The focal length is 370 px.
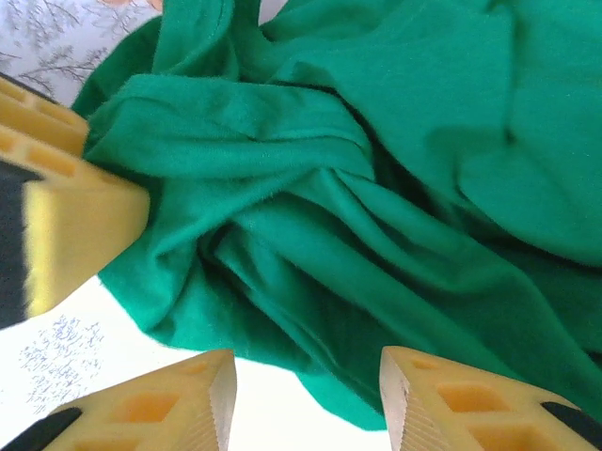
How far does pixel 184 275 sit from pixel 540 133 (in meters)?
0.110

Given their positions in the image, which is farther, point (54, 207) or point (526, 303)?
point (526, 303)

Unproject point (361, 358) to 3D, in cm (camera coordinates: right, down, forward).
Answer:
(1.8, 4.2, 11.7)

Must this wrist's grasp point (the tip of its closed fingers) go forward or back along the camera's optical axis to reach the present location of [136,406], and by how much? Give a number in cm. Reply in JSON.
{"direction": "back", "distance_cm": 2.3}

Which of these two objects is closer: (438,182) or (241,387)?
(438,182)

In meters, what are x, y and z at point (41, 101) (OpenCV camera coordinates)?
(-0.082, -0.039, 0.114)

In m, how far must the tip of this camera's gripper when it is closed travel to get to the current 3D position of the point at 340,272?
0.028

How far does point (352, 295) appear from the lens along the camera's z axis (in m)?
0.109

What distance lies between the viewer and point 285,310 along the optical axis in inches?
4.50

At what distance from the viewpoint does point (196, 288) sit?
0.116 meters

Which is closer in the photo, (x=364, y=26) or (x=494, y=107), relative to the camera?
(x=494, y=107)

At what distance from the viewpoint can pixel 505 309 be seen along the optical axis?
11.0cm

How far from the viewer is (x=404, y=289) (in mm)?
108

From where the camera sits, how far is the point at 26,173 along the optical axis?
70 millimetres

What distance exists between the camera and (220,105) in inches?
3.95

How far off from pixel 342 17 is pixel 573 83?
11.2cm

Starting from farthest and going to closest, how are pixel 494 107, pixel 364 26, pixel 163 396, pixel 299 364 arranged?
pixel 364 26, pixel 299 364, pixel 494 107, pixel 163 396

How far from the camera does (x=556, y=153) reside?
0.330 feet

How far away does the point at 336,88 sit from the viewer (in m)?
0.117

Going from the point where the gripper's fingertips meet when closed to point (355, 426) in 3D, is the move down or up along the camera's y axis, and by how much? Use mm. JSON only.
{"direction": "down", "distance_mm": 52}

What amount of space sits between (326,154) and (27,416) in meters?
0.227

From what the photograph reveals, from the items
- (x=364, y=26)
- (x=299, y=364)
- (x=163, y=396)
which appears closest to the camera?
(x=163, y=396)

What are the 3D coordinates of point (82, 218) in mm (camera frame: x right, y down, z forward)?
(-50, -2, 82)

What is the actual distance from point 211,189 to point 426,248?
6.6 centimetres

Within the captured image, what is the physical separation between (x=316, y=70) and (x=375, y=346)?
0.296 feet

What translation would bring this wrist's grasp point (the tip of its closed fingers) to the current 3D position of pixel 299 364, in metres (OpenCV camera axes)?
(-0.003, 0.016, 0.042)
